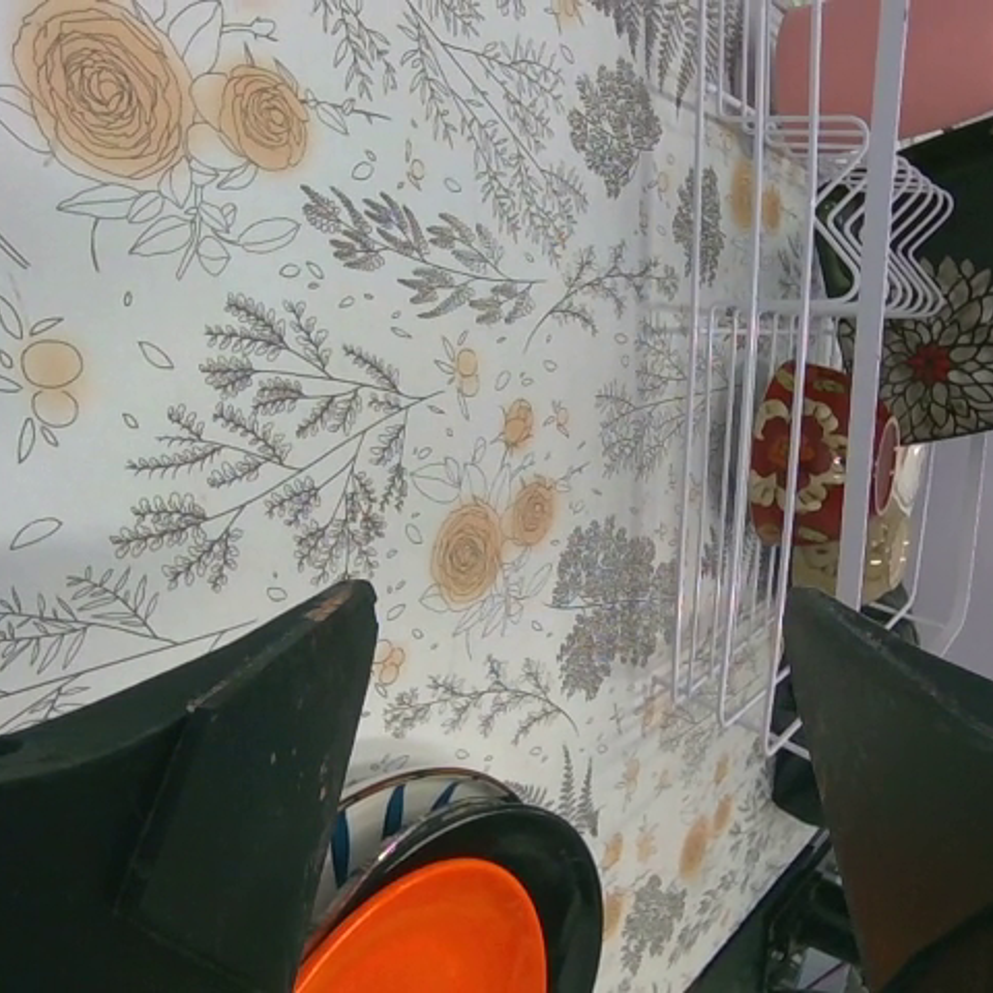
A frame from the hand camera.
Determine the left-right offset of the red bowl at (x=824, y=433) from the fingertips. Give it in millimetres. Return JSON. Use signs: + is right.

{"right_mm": 131}

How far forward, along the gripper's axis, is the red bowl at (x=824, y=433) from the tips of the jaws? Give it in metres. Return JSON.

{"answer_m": 0.234}

